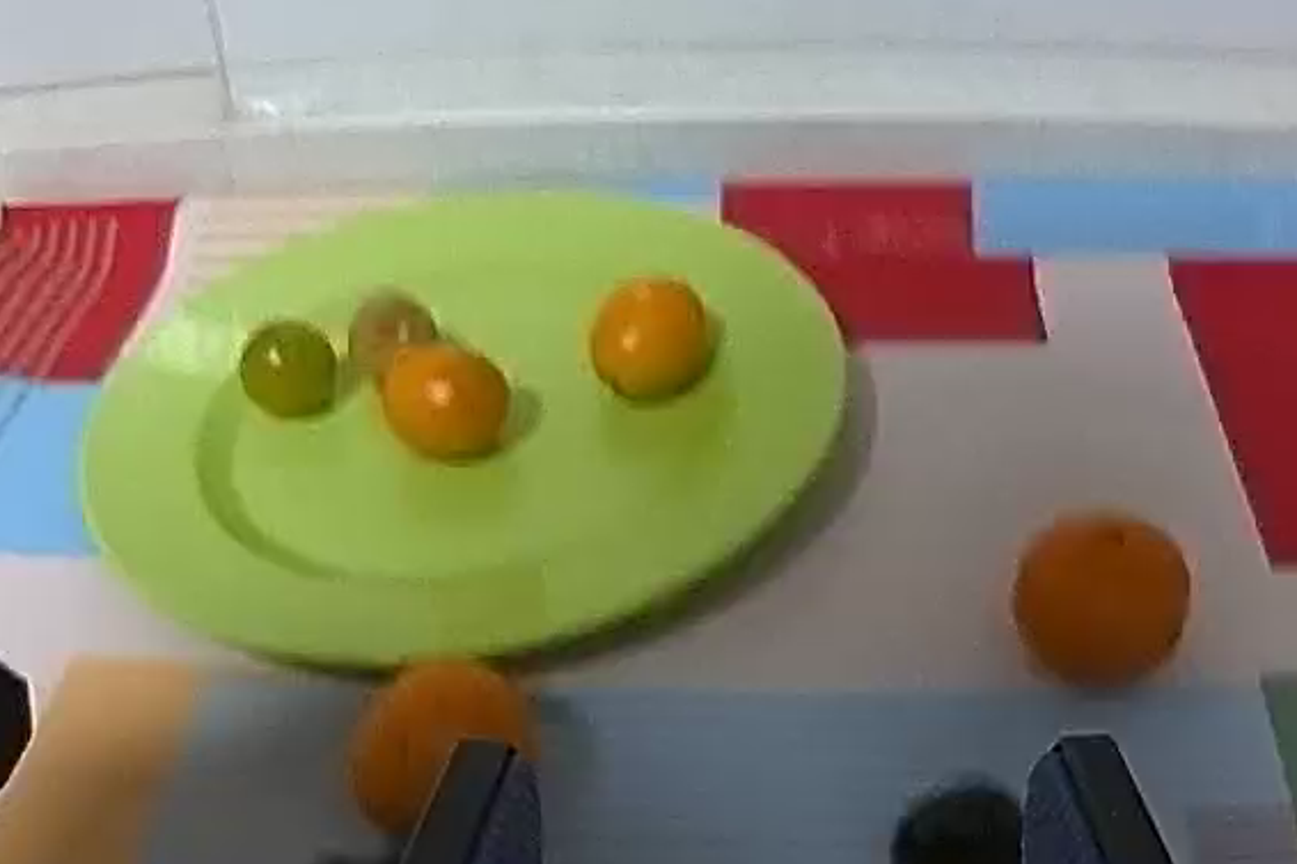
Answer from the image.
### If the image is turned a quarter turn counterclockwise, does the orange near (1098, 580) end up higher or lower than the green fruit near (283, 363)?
higher

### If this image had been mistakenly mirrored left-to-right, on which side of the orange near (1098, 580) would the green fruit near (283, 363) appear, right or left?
right

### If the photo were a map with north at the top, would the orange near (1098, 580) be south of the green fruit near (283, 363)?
yes

